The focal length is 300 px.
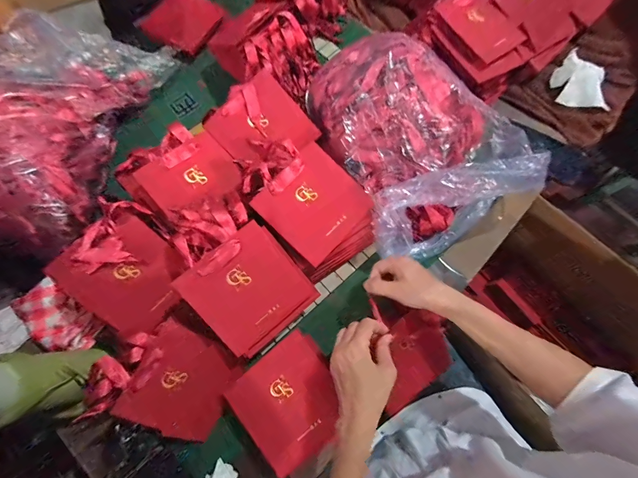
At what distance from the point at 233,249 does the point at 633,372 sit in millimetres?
903

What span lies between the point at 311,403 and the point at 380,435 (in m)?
0.23

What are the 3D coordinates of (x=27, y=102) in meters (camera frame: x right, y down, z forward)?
(-0.498, -0.234, 0.530)

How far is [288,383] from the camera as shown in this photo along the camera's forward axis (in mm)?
430

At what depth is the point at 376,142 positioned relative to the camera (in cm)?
49.3

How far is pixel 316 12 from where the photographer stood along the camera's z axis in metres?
0.68

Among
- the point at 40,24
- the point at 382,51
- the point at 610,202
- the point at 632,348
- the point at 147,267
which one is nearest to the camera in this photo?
the point at 147,267

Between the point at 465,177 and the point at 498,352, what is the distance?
23.9cm

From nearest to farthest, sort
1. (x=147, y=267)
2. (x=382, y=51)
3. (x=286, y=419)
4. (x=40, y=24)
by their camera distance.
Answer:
1. (x=286, y=419)
2. (x=147, y=267)
3. (x=382, y=51)
4. (x=40, y=24)

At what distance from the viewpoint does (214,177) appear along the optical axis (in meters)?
0.50

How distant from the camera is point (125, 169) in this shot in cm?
48.6

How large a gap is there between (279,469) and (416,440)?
0.23 meters

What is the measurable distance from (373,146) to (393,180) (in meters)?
0.07

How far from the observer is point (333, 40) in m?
0.68

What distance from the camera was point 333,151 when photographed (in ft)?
1.72

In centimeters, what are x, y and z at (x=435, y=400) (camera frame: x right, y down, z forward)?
(21.1, 29.3, 53.2)

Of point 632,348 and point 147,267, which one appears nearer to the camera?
point 147,267

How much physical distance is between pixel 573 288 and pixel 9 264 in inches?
46.12

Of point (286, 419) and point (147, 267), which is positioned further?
point (147, 267)

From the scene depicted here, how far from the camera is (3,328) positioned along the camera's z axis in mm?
526

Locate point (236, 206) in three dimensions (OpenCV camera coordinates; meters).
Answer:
(-0.126, -0.049, 0.465)

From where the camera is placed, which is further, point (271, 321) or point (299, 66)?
point (299, 66)

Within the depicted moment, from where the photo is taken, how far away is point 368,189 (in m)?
0.49
